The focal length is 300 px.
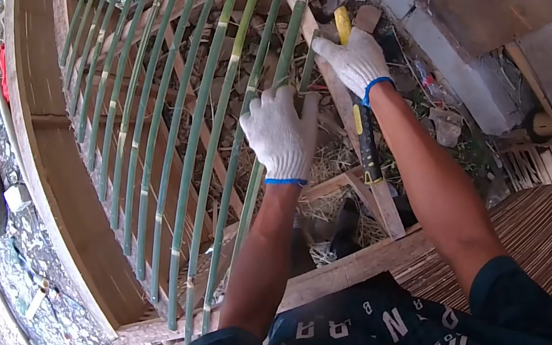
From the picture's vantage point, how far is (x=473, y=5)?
0.677 metres

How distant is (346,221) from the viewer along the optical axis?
1.219 meters

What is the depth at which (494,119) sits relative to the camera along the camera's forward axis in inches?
36.38

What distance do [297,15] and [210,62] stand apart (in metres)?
0.166

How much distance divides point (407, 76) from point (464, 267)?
111.6 centimetres

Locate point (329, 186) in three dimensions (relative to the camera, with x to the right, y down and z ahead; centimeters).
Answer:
(22.6, 6.0, 126.6)

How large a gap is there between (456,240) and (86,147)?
65.9 cm

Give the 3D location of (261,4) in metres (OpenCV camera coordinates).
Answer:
(-0.083, -0.758, 1.219)

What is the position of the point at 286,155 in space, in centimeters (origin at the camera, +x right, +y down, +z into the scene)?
(1.4, -2.4, 42.8)

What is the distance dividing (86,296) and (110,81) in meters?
0.504

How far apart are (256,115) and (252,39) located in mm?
931

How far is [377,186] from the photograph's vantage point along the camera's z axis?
19.04 inches

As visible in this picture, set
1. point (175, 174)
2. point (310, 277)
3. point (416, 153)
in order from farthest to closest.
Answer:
point (175, 174), point (310, 277), point (416, 153)

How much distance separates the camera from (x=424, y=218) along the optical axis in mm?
336

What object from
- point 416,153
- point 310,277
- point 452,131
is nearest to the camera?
point 416,153

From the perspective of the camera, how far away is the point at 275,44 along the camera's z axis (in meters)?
1.242

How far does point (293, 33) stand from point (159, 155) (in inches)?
48.26

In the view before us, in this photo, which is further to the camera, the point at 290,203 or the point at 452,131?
the point at 452,131

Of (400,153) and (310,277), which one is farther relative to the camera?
(310,277)

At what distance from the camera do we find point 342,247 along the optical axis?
122.8 centimetres

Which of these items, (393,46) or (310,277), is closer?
(310,277)

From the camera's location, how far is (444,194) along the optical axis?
31.3cm

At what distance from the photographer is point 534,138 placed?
0.821m
